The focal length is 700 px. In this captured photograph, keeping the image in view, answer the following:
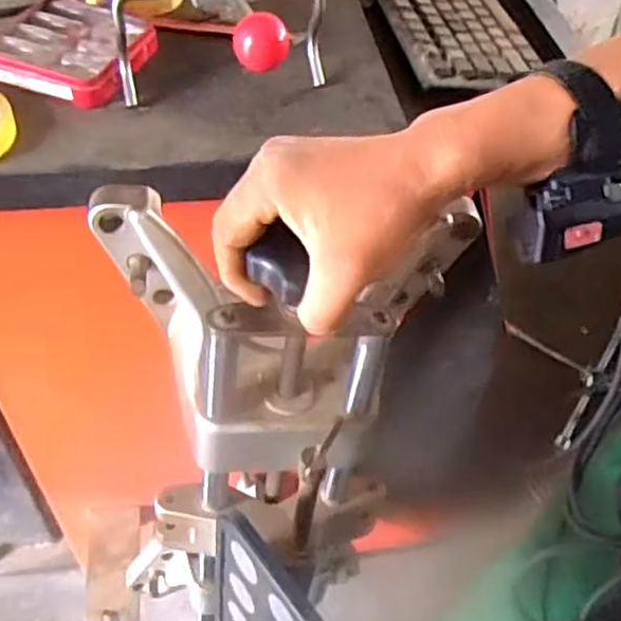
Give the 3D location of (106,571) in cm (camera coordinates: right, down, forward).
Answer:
(-25.5, 32.6, 88.3)

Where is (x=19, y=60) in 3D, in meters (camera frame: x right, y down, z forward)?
(-0.221, -0.189, 0.527)

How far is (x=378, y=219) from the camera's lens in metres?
0.335

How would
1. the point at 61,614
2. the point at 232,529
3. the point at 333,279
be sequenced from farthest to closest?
1. the point at 61,614
2. the point at 232,529
3. the point at 333,279

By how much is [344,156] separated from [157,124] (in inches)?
8.93

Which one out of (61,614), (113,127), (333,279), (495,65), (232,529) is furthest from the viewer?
(61,614)

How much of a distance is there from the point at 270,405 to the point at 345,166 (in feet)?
0.581

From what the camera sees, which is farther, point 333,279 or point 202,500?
point 202,500

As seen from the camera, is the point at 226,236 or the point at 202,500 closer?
the point at 226,236

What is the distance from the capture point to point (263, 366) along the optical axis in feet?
1.531

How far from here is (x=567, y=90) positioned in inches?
13.89

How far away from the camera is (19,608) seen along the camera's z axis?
1.204 m

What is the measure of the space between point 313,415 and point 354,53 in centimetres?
32.2

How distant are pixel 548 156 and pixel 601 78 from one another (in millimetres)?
48

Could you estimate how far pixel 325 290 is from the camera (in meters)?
0.337

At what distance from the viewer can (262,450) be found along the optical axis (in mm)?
457

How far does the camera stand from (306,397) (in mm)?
457

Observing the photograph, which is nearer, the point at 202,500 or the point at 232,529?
the point at 232,529

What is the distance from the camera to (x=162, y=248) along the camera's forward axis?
16.52 inches

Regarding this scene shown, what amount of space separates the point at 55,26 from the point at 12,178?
168mm

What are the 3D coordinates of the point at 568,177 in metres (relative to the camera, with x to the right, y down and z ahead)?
(0.137, -0.071, 0.375)

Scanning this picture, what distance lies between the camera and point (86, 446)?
0.741 meters

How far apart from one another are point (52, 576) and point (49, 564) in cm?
2.3
